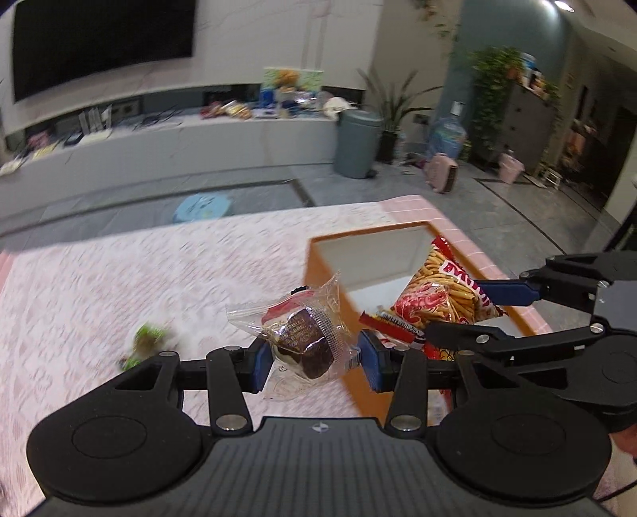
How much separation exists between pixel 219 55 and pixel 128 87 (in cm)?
58.0

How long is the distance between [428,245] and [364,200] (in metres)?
1.18

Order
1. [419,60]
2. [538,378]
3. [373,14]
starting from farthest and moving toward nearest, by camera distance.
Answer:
[419,60] → [373,14] → [538,378]

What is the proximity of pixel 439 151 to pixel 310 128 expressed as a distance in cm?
123.0

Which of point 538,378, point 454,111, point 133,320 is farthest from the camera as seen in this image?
point 454,111

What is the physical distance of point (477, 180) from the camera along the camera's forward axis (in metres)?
2.21

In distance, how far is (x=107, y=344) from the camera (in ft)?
1.08

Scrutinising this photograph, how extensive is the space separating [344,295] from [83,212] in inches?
64.85

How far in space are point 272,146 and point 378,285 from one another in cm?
144.2

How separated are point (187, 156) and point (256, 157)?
0.42m

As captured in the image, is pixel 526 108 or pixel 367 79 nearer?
pixel 367 79

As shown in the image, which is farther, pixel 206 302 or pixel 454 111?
pixel 454 111

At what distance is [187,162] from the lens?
151.7 centimetres

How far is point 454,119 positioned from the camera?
210.3 centimetres

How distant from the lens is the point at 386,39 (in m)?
1.62

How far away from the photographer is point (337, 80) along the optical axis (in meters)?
1.76

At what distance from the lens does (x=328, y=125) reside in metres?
1.69

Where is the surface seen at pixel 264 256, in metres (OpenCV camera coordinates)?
(-0.097, -0.015, 0.514)

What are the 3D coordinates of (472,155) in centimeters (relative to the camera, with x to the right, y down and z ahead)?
(149.8, -107.8, 250.0)

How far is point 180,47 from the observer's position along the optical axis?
1.17 m

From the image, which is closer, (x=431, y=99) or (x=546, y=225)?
(x=546, y=225)

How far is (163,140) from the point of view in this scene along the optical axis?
53.84 inches

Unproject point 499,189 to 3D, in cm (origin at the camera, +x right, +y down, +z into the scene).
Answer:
(155.9, -66.1, 218.6)
